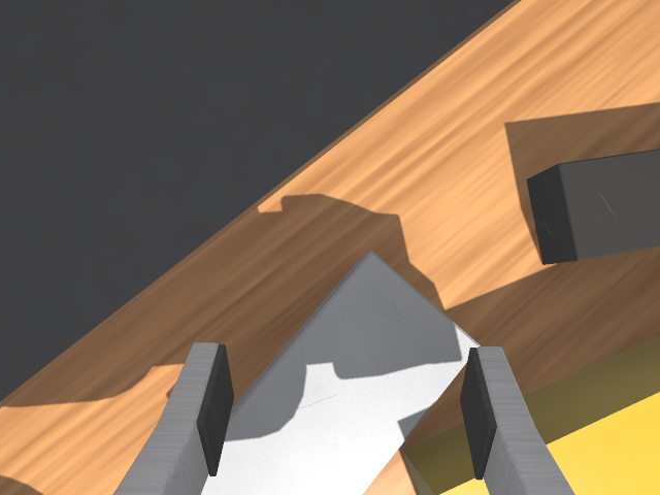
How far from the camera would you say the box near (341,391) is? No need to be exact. about 15 cm
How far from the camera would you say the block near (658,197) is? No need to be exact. about 16 cm
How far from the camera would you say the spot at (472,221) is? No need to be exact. about 18 cm
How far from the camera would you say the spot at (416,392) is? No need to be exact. about 15 cm
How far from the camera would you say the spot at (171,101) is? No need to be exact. about 101 cm
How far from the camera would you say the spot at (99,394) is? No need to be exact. about 17 cm
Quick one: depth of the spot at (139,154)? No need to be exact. about 99 cm
